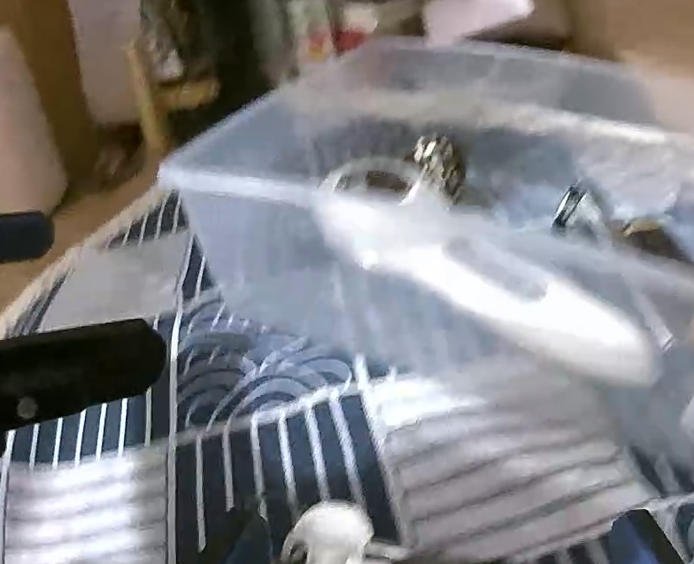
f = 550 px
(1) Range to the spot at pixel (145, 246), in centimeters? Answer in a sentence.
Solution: In camera coordinates, the spot at pixel (145, 246) has a depth of 28.9cm.
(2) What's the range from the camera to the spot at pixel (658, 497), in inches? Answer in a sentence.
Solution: The camera is separated from the spot at pixel (658, 497) by 5.3in.
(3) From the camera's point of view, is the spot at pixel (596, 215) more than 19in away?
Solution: no
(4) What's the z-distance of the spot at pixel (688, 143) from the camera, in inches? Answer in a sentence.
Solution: Along the camera's viewing axis, the spot at pixel (688, 143) is 9.8in out.
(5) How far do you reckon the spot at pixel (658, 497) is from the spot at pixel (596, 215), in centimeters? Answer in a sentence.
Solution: A string stretched from the spot at pixel (658, 497) to the spot at pixel (596, 215) would measure 13.5cm.
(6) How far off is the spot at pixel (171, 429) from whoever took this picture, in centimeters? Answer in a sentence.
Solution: The estimated depth of the spot at pixel (171, 429) from the camera is 18.9cm.
